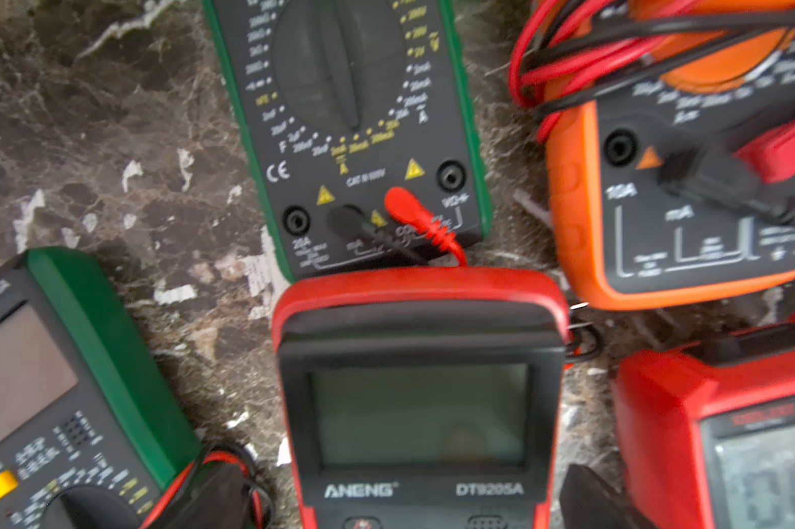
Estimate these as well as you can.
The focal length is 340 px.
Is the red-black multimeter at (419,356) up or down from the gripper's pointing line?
Up.
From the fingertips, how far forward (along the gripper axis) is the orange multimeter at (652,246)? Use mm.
34 mm.
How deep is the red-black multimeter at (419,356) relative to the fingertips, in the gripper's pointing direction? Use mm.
10 mm.
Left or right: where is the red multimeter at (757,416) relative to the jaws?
Right.
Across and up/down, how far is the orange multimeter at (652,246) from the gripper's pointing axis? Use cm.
7.5 cm right, 5.3 cm up.
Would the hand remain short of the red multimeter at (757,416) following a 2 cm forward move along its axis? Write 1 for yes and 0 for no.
0
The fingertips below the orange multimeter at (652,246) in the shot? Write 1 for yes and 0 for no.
1.
